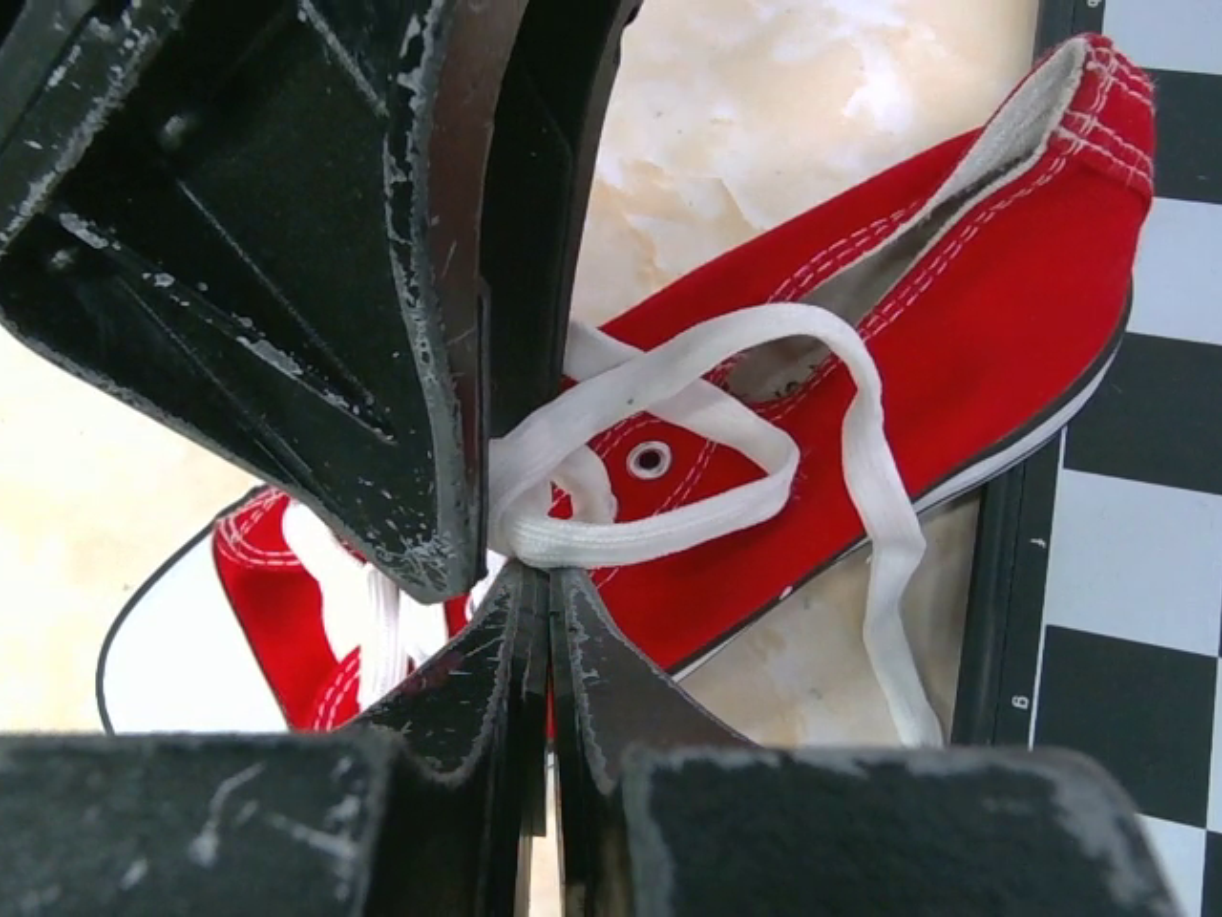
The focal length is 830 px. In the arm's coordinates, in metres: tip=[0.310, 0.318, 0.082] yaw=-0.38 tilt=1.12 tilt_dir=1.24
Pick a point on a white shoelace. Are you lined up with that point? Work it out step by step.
White shoelace: pixel (632, 381)
Where the gripper would land, going straight down: (571, 604)
Error right in the image ~ 0.016 m
Error up in the image ~ 0.032 m
Image right, in the arm's axes = (cos(yaw), sin(yaw)) = (cos(-0.38), sin(-0.38)) = (0.929, -0.371)
Image up, in the arm's axes = (-sin(yaw), cos(yaw)) = (0.371, 0.929)
Move = error right * image right + error up * image up = 0.016 * (0.929, -0.371) + 0.032 * (0.371, 0.929) = (0.027, 0.024) m
New position = tip + move = (0.310, 0.318) + (0.027, 0.024) = (0.337, 0.342) m
Distance to move = sqrt(0.027**2 + 0.024**2) = 0.036 m
Lined up (within 0.02 m)? 0.036 >= 0.02, so no
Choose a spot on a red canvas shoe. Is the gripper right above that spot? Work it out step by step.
Red canvas shoe: pixel (965, 253)
Where the gripper would land, going straight down: (571, 604)
Error right in the image ~ 0.078 m
Error up in the image ~ 0.059 m
Image right, in the arm's axes = (cos(yaw), sin(yaw)) = (cos(-0.38), sin(-0.38)) = (0.929, -0.371)
Image up, in the arm's axes = (-sin(yaw), cos(yaw)) = (0.371, 0.929)
Move = error right * image right + error up * image up = 0.078 * (0.929, -0.371) + 0.059 * (0.371, 0.929) = (0.094, 0.026) m
New position = tip + move = (0.310, 0.318) + (0.094, 0.026) = (0.404, 0.344) m
Distance to move = sqrt(0.094**2 + 0.026**2) = 0.098 m
Lined up (within 0.02 m)? 0.098 >= 0.02, so no
